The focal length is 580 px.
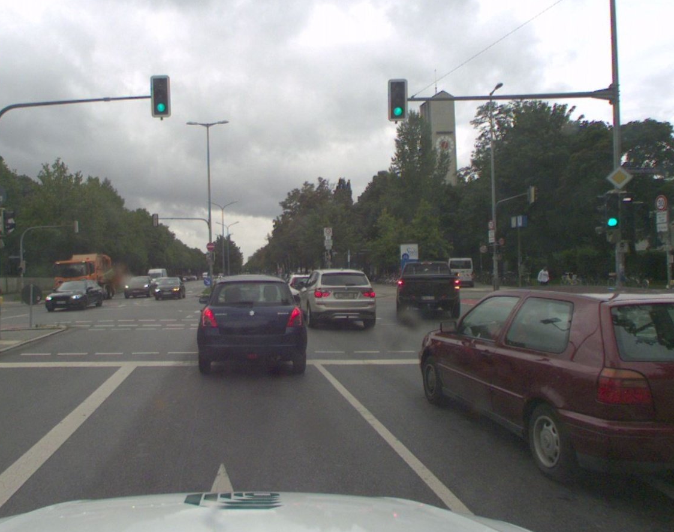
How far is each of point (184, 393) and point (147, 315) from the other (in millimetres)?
15043

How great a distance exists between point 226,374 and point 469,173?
262ft

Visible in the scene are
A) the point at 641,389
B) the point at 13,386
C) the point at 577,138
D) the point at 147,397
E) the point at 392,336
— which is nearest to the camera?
the point at 641,389

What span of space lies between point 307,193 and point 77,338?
58120 millimetres

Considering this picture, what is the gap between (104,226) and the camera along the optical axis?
189ft

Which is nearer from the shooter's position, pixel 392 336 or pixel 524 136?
pixel 392 336

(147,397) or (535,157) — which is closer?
(147,397)

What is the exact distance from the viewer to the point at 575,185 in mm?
48113

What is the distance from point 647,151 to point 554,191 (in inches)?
279

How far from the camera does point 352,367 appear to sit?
960 centimetres

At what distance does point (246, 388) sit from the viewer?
25.2 ft

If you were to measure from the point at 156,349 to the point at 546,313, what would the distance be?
809 cm

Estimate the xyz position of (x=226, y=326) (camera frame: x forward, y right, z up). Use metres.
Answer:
(8.20, -1.63, -0.87)

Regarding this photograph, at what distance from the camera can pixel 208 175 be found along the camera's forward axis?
1650 inches

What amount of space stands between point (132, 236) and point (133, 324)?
188 feet

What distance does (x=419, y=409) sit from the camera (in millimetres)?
6829

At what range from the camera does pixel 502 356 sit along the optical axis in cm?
534

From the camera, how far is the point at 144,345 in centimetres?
1197

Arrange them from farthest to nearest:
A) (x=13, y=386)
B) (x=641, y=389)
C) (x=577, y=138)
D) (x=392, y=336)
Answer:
(x=577, y=138), (x=392, y=336), (x=13, y=386), (x=641, y=389)

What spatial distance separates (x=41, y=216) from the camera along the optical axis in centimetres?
4932

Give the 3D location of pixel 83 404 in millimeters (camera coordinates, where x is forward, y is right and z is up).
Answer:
(6377, -2995, -1611)

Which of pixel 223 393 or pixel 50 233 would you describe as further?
pixel 50 233

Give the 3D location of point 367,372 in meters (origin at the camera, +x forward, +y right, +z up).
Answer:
(8.97, 0.36, -1.59)
